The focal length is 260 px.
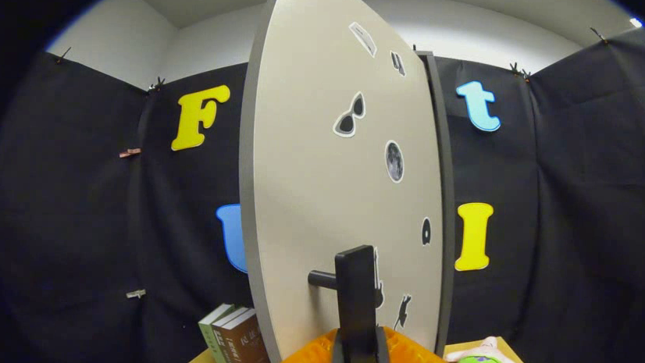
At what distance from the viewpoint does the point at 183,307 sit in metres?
0.846

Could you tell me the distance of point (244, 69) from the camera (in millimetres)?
962

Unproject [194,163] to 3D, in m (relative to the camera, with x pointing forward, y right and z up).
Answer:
(0.935, -0.513, 0.098)

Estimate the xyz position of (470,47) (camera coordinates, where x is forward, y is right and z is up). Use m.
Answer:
(0.977, 0.694, 0.833)

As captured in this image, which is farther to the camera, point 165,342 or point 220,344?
point 165,342

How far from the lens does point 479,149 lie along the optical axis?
2.935ft

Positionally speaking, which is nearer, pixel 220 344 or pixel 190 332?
pixel 220 344

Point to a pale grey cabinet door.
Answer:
(323, 186)

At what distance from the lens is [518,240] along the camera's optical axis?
81.8cm

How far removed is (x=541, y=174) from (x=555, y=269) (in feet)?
1.612

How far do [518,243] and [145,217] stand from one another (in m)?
1.602

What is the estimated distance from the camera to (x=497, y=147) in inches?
34.75

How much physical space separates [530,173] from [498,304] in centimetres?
68.4

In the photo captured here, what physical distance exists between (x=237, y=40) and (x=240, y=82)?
0.350m

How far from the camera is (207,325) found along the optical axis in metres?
0.547

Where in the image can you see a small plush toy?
(485, 362)

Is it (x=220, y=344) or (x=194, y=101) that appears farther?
(x=194, y=101)

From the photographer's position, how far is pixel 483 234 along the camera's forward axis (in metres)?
0.854

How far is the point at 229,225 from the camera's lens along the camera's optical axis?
881mm
